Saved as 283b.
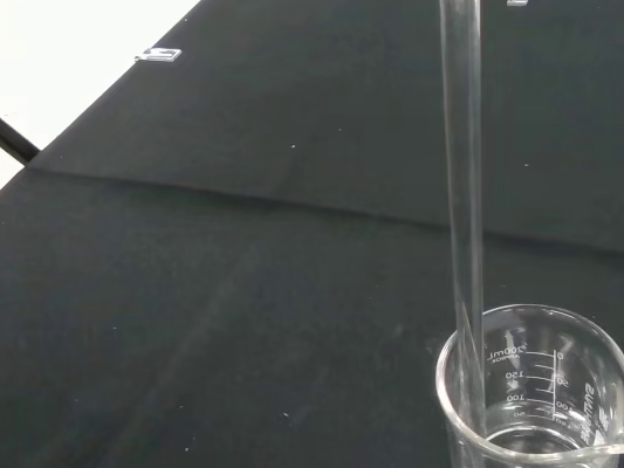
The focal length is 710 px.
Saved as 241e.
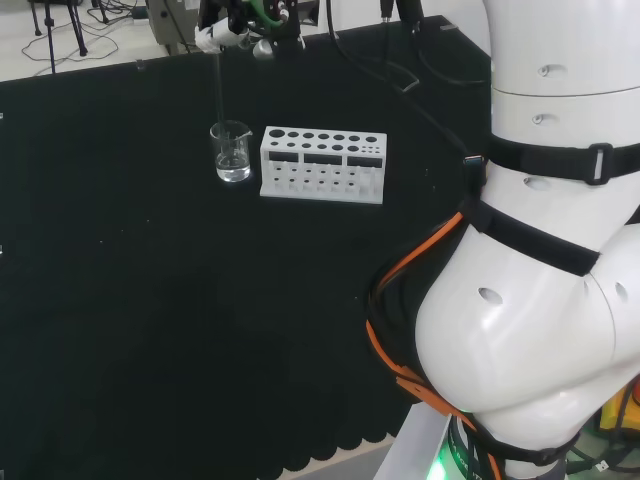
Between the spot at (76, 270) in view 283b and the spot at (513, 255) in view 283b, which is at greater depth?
The spot at (76, 270) in view 283b.
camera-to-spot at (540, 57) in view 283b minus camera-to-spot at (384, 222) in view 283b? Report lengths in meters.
0.109 meters.
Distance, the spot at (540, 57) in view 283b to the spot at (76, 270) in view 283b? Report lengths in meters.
0.401 meters.
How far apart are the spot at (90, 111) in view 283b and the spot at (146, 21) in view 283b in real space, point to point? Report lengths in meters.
2.164 meters.
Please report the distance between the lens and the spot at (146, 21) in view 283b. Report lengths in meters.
2.682 meters.
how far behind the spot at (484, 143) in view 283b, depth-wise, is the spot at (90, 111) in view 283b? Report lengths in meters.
0.146 meters.
